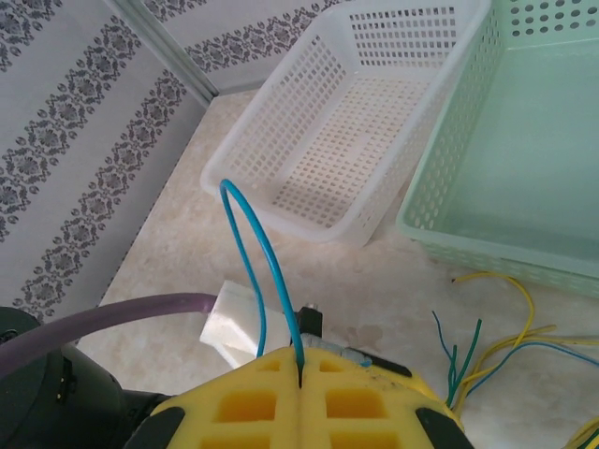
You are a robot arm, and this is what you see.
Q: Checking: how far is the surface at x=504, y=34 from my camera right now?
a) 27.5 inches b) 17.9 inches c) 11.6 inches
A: b) 17.9 inches
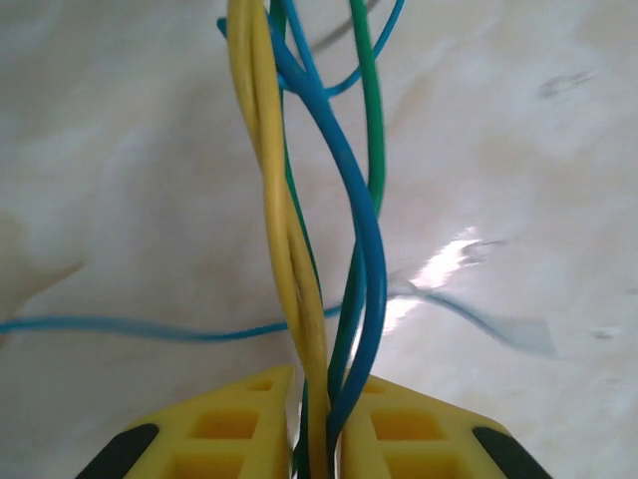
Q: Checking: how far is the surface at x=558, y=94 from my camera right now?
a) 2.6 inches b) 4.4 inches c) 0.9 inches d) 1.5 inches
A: b) 4.4 inches
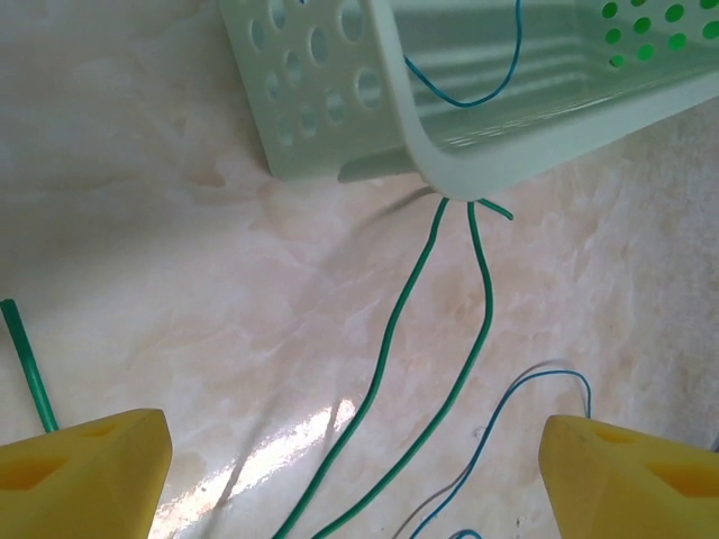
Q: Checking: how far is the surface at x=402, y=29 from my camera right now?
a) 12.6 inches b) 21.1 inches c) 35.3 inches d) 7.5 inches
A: d) 7.5 inches
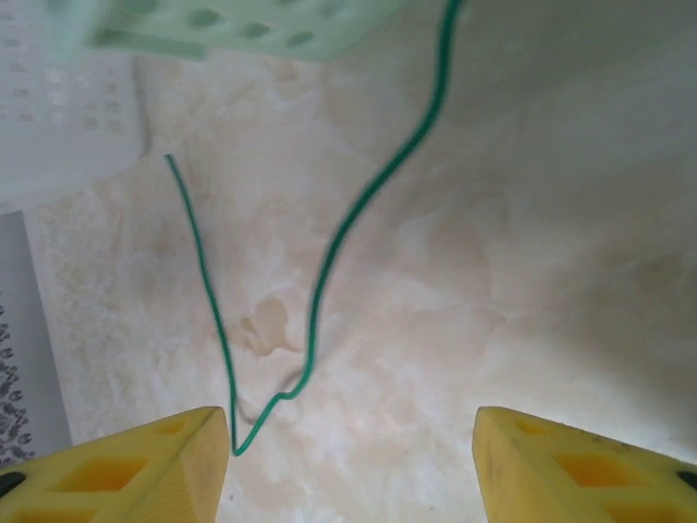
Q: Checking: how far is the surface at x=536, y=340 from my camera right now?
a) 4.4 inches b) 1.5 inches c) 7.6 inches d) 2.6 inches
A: a) 4.4 inches
